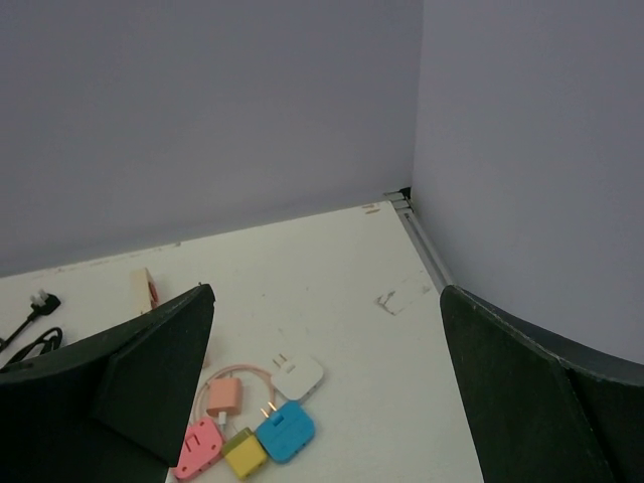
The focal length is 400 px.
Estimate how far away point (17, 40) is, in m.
0.550
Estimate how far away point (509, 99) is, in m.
0.479
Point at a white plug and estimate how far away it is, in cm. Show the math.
Position in the image: (298, 377)
Edge pixels: (279, 390), (311, 358)
Size in pixels = √((311 - 279)² + (390 - 358)²) = 45 px
Actual size ≈ 6.3 cm
Distance = focal length · actual size / size in pixels = 400 · 6.3 / 45 = 56.0 cm
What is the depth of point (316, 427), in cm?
51.2
